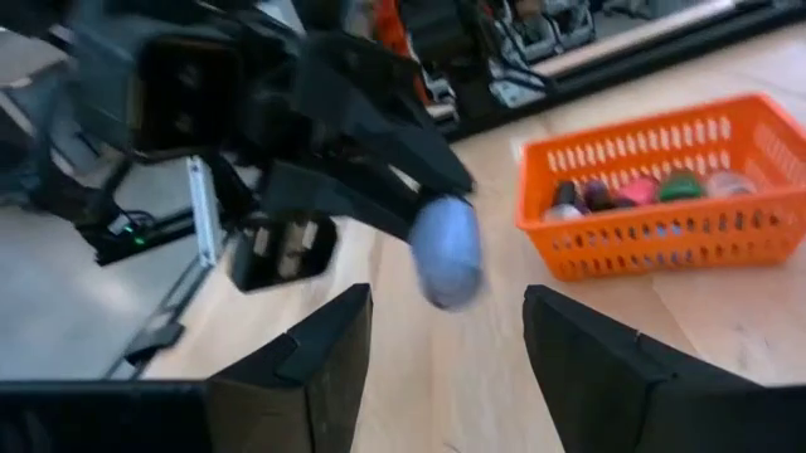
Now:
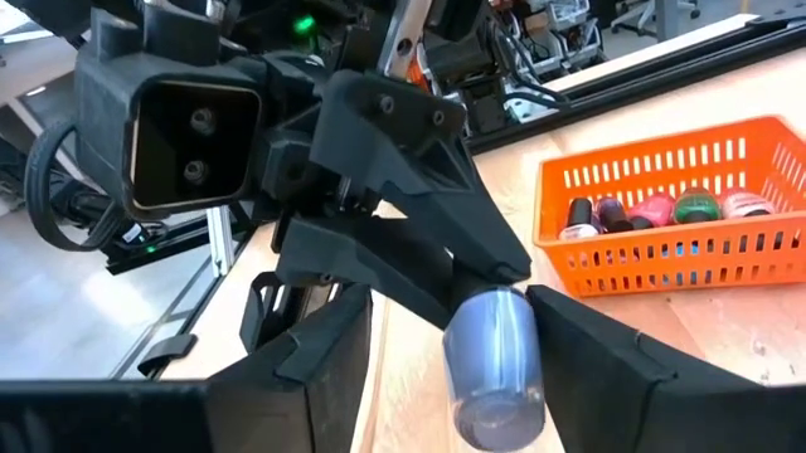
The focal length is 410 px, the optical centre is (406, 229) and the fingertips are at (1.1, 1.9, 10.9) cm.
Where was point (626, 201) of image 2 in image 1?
[611, 184]
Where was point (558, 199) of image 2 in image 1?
[543, 182]
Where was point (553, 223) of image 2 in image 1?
[538, 206]
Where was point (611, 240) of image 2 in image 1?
[594, 222]
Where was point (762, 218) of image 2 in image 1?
[744, 196]
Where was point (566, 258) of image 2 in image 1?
[550, 241]
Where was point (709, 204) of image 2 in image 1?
[693, 184]
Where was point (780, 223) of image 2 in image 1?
[762, 201]
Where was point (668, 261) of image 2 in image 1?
[649, 241]
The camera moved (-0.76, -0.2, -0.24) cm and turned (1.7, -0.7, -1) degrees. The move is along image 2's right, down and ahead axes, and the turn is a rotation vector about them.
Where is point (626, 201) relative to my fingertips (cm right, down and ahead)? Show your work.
Match in image 1: (611, 184)
Lens distortion: small
With the camera's turn undone = (611, 184) rotated by (-1.7, 0.7, 1) degrees = (617, 200)
Parallax in x = 617 - 626 = -9 px, too small to triangulate
Depth ≈ 31.4 cm
Right of the camera ≈ 17.0 cm
Down from the camera ≈ -2.1 cm
From the fingertips = (right, down, depth) - fingertips = (17.0, -2.1, 31.4) - (1.1, 1.9, 10.9) = (15.9, -4.0, 20.5) cm
If I closed now, would that point be between the fingertips? no
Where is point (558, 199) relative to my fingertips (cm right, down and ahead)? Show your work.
Match in image 1: (543, 182)
Lens distortion: small
With the camera's turn undone = (543, 182) rotated by (-1.7, 0.7, 1) degrees = (549, 197)
Parallax in x = 549 - 558 = -9 px, too small to triangulate
Depth ≈ 31.7 cm
Right of the camera = (x - centre x) * depth / focal length = (558 - 406) * 31.7 / 410 = 11.8 cm
Down from the camera = (y - centre y) * depth / focal length = (199 - 229) * 31.7 / 410 = -2.3 cm
From the fingertips = (right, down, depth) - fingertips = (11.8, -2.3, 31.7) - (1.1, 1.9, 10.9) = (10.7, -4.2, 20.8) cm
If I closed now, would that point be between the fingertips? no
